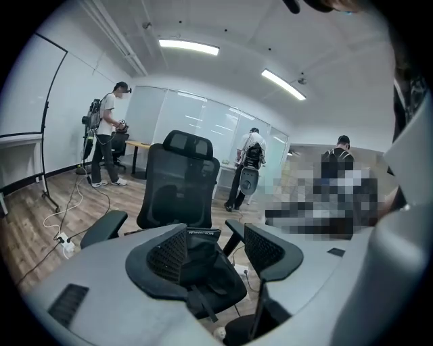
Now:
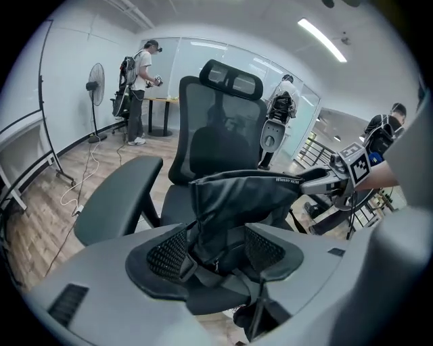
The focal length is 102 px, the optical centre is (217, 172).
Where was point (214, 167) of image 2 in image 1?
[174, 216]
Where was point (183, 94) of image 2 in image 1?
[150, 157]
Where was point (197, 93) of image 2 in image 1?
[162, 158]
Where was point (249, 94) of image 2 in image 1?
[204, 155]
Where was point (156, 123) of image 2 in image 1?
[141, 165]
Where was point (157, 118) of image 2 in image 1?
[143, 160]
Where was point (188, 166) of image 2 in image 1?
[151, 217]
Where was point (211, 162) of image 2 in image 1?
[171, 212]
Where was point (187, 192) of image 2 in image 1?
hidden
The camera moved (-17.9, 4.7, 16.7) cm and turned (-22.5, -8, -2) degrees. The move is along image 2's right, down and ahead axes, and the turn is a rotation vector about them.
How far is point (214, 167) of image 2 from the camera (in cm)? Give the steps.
Match in image 1: (174, 216)
Lens distortion: too large to triangulate
Estimated depth: about 52.9 cm
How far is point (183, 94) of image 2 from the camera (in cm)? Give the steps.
Match in image 1: (150, 157)
Lens distortion: too large to triangulate
Estimated depth: about 41.0 cm
